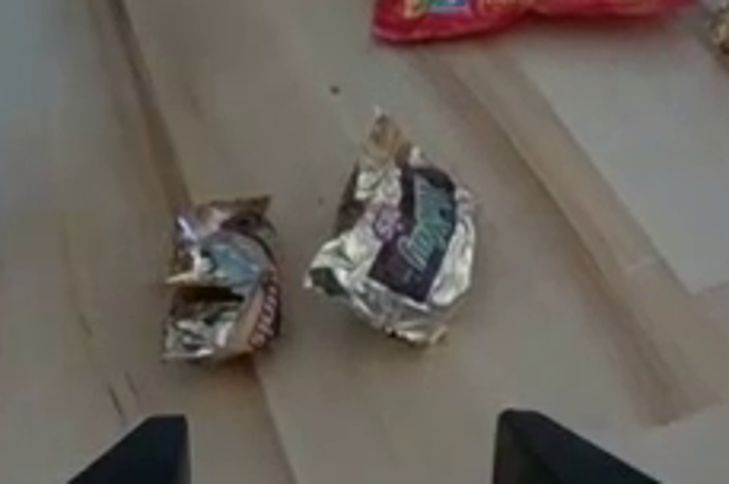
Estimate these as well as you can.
Q1. To pick up the gold-and-dark wrapper seen at <389, 262>, how wide is it across?
A: 1.2in B: 0.6in
A1. A

